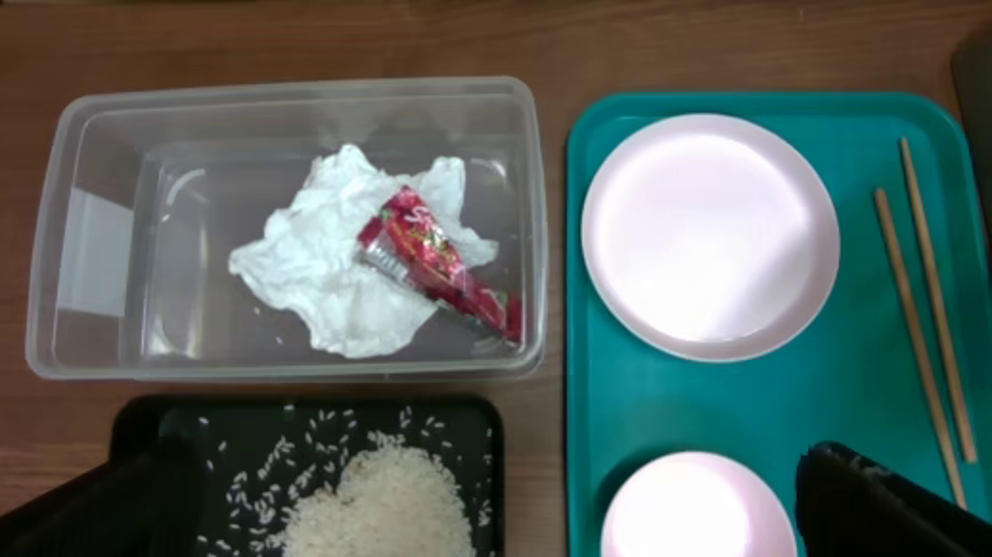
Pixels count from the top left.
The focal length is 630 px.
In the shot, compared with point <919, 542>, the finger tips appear higher.
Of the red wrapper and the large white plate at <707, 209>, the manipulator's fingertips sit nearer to the red wrapper.
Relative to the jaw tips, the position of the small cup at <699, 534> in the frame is lower.
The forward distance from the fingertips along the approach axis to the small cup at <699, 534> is 8.7 inches.
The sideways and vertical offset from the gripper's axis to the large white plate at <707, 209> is 6.1 inches right and 4.4 inches down.
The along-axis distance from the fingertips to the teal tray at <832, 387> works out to 11.3 inches.
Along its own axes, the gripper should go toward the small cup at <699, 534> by 5.3 inches right and 11.4 inches down.
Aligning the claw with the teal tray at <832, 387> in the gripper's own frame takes 9.3 inches right and 8.5 inches down.
